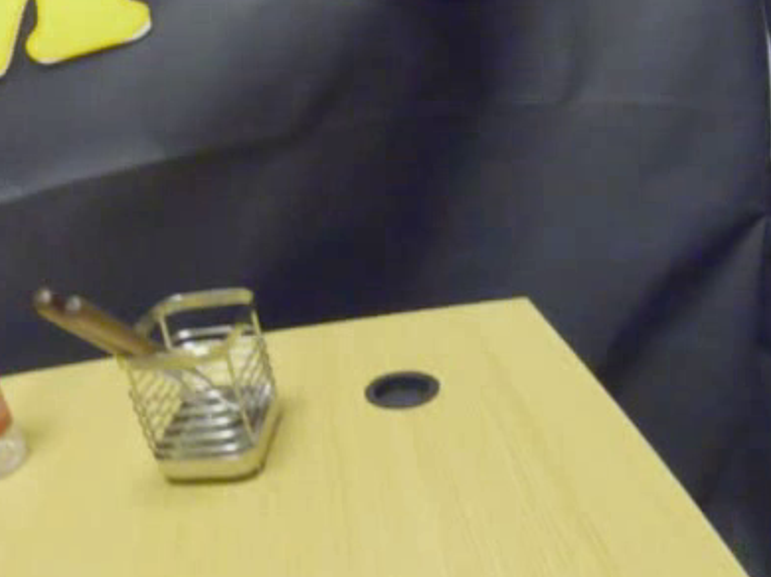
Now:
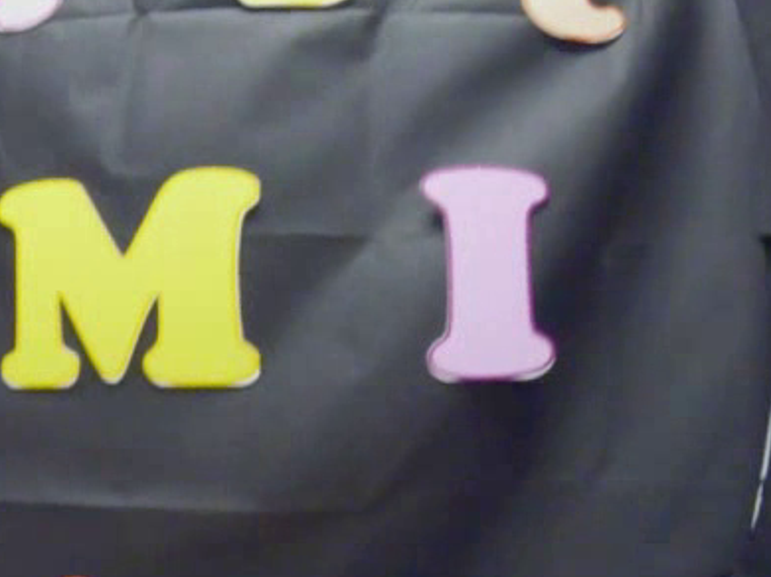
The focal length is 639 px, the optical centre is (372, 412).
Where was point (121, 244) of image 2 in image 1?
out of view
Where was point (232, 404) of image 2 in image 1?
[125, 60]
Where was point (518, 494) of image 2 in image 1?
[476, 122]
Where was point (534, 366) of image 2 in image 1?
out of view
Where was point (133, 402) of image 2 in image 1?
[23, 89]
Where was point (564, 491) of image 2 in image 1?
[531, 115]
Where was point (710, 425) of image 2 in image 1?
[694, 43]
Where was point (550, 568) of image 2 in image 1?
[531, 210]
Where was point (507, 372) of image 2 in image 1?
out of view
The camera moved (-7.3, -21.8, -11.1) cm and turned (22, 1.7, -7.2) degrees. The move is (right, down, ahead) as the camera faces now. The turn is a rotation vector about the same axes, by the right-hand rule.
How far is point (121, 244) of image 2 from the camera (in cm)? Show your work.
Same point in image 1: out of view, so can't triangulate
Depth: about 74.9 cm
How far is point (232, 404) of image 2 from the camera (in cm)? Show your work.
Same point in image 1: (125, 60)
Lens distortion: too large to triangulate
Depth: about 79.0 cm
